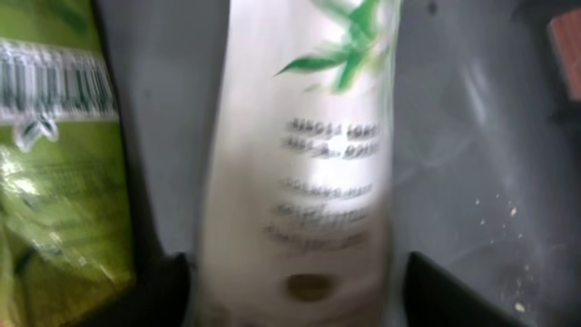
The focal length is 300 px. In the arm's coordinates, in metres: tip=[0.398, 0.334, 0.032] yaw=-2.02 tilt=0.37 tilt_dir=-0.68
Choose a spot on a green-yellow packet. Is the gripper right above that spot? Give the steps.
Green-yellow packet: at (65, 231)
Where the gripper would land: (286, 253)
Offset right in the image ≈ -0.062 m
Offset up in the image ≈ 0.016 m
Image right, in the arm's axes = (cos(yaw), sin(yaw)) = (cos(-2.02), sin(-2.02)) = (-0.434, -0.901)
Image up, in the arm's axes = (-sin(yaw), cos(yaw)) = (0.901, -0.434)
Move = offset right × image right + offset up × image up = -0.062 × (-0.434, -0.901) + 0.016 × (0.901, -0.434) = (0.041, 0.049) m
Goal = tip + move = (0.398, 0.334) + (0.041, 0.049) = (0.439, 0.383) m
Length of the move = √(0.041² + 0.049²) = 0.064 m
Lined up (within 0.02 m)? 0.064 ≥ 0.02, so no
